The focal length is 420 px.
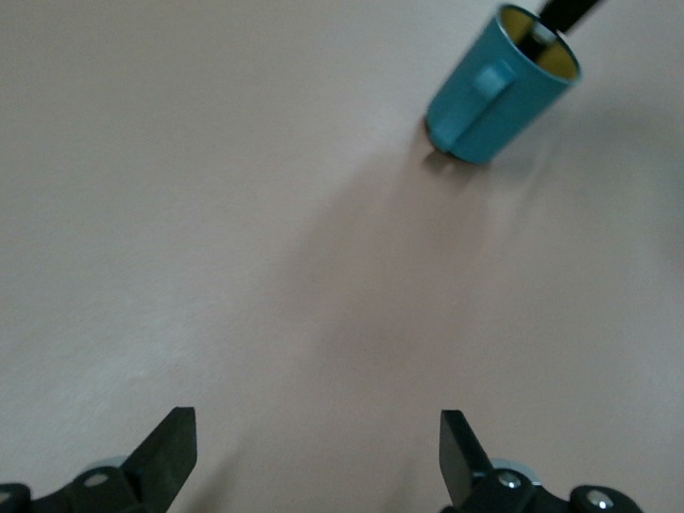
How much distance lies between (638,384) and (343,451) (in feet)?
0.814

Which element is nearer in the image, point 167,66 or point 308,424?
point 308,424

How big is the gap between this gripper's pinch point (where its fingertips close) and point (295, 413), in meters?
0.078

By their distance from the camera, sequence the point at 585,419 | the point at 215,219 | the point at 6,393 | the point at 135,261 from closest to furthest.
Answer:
1. the point at 6,393
2. the point at 135,261
3. the point at 215,219
4. the point at 585,419

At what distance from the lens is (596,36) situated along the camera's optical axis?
0.556 meters

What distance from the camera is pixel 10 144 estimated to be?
251 millimetres

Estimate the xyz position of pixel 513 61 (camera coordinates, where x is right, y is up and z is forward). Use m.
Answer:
(0.113, 0.134, 0.277)

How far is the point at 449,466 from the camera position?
0.439 ft

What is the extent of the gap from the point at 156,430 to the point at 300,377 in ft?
0.397

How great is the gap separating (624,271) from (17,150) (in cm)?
47.7

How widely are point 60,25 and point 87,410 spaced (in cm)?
27.4

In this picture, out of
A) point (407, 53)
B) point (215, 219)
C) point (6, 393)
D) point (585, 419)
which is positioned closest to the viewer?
point (6, 393)

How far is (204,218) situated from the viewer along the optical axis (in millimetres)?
269

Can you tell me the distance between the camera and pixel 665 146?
0.488 m

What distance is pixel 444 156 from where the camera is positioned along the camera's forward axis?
364 millimetres

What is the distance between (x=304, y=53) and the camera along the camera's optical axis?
36.4 cm

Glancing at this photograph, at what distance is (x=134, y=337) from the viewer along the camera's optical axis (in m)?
0.227

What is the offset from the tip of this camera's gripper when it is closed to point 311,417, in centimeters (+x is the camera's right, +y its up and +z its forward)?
(-0.9, -2.8, 7.3)

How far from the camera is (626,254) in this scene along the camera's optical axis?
0.384 metres

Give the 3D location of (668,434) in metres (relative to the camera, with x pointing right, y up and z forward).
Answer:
(0.245, -0.131, 0.312)

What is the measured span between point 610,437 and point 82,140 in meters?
0.416

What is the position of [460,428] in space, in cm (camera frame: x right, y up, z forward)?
(3.7, -5.4, 13.2)

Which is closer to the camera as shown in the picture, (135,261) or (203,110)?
(135,261)

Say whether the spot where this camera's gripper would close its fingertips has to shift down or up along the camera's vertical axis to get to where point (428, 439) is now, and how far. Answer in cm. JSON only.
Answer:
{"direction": "down", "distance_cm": 4.7}

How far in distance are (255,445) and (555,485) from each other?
0.195 meters

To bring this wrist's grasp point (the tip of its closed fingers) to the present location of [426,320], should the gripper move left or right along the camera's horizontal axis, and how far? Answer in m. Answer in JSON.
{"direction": "right", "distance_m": 0.067}

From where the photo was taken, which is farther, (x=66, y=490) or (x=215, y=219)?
(x=215, y=219)
